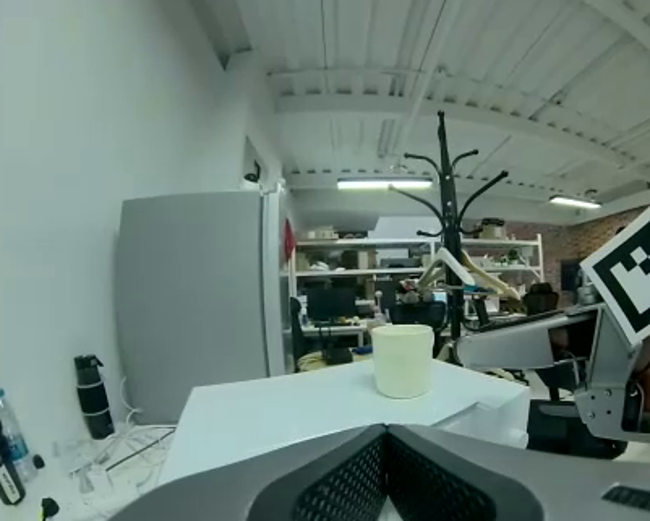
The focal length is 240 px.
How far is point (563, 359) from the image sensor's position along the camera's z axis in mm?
110

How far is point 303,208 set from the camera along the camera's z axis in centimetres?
401.0

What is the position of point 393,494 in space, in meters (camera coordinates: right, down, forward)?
(0.025, 0.104, 0.077)

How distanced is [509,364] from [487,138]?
3264mm

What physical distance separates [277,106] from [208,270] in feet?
6.549

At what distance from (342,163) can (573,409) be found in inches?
141.40

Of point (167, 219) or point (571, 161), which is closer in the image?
point (167, 219)

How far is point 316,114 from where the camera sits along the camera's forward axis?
216.0 centimetres

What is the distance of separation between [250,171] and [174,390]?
1352 mm

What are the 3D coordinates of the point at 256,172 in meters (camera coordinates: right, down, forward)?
(-0.491, -0.620, 1.761)

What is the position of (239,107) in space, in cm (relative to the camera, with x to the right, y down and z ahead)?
(-57.9, -97.5, 150.1)

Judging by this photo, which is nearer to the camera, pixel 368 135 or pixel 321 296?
pixel 368 135

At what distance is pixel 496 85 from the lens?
1.658 meters

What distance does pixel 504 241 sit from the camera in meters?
3.243

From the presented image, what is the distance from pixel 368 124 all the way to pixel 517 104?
1567 mm

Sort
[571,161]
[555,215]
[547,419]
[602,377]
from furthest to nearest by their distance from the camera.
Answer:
[555,215], [571,161], [547,419], [602,377]

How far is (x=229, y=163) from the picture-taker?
1445 millimetres

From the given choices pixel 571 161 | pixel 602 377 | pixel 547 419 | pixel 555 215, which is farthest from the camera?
pixel 555 215

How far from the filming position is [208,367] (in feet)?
2.337

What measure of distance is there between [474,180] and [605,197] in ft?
9.179

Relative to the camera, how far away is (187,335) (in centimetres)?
72.3

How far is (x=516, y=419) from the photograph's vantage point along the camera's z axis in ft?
0.714
